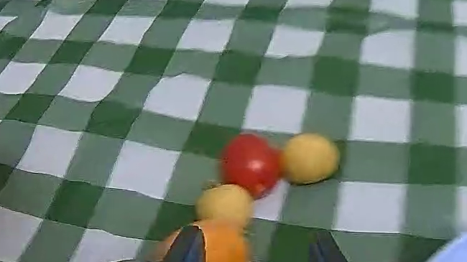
### The red tomato at (252, 164) width? Measure in cm.
3.3

### The yellow fruit at (307, 154) width? Measure in cm.
3.1

### What's the camera depth reading for the orange at (228, 251)? Measure in cm.
22.9

### How much distance lies between the red tomato at (252, 164) and the orange at (228, 251), point to point? Measure in cm.
5.7

### How far back from the lens is the red tomato at (252, 164)? Measure in cm.
27.3

